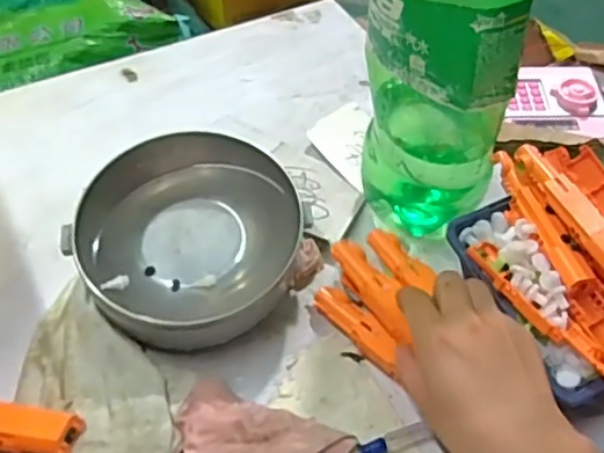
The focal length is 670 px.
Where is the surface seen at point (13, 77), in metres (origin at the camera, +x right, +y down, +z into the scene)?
(-0.278, -0.151, 0.687)

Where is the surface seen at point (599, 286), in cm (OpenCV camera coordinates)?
(19.7, 3.9, 42.6)

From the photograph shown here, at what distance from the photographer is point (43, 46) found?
70.1cm

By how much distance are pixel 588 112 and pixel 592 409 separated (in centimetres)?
37.2

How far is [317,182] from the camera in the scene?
55.9 centimetres

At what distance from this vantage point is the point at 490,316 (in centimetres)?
37.4

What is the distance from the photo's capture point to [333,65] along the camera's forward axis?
673 mm

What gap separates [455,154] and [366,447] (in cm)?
23.8

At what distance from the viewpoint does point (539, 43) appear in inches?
30.65

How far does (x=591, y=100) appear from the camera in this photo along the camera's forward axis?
69.9 centimetres

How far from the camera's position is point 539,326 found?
0.414m

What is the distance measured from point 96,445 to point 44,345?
3.36 inches

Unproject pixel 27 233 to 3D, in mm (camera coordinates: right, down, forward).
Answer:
(-206, 0, 554)

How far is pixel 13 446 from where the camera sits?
0.428 metres

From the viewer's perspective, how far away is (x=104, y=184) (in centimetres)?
47.0
